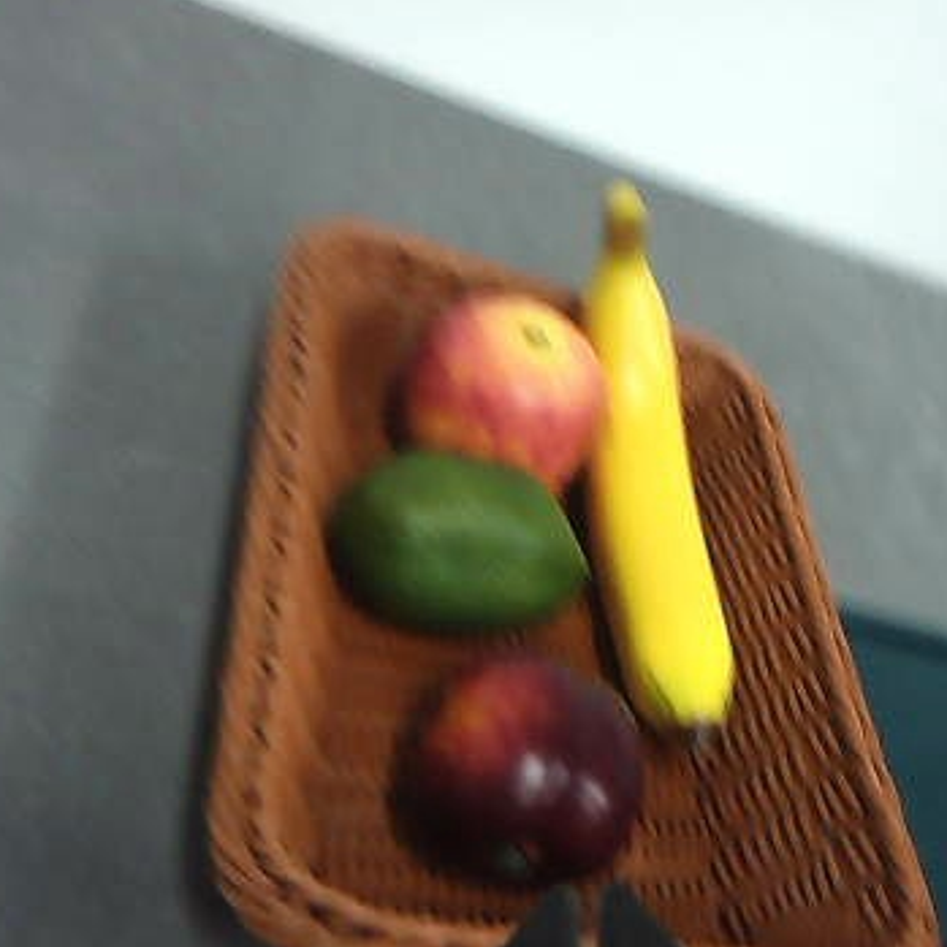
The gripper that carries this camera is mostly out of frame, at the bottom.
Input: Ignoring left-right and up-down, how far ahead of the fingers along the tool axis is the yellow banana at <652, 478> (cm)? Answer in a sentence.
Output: Along the gripper's pointing direction, the yellow banana at <652, 478> lies ahead of the fingertips by 31.5 cm.
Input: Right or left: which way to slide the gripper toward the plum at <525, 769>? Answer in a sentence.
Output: The side of the gripper that the plum at <525, 769> is on is the left.
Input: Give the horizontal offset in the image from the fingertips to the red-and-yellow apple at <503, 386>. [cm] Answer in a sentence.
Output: Compared with the fingertips, the red-and-yellow apple at <503, 386> sits off to the side by 2.9 cm to the left.
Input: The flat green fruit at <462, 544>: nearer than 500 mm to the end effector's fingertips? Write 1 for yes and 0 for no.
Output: 1
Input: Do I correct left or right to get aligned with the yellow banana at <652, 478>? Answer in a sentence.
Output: For alignment with the yellow banana at <652, 478>, the direction of travel is right.
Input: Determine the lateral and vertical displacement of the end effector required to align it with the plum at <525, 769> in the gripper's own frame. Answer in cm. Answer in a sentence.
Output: The in-plane displacement from the gripper axis to the plum at <525, 769> amounts to 1.8 cm to the left and 7.4 cm down.
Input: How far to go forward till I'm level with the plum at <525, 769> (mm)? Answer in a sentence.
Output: The along-axis distance from the fingertips to the plum at <525, 769> works out to 178 mm.
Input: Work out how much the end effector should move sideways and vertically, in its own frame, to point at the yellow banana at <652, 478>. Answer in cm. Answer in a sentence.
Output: The in-plane displacement from the gripper axis to the yellow banana at <652, 478> amounts to 2.1 cm to the right and 3.1 cm down.
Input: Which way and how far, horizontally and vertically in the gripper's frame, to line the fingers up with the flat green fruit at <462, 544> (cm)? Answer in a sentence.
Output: The alignment correction needed for the flat green fruit at <462, 544> in the gripper frame is 3.9 cm to the left and 3.5 cm down.
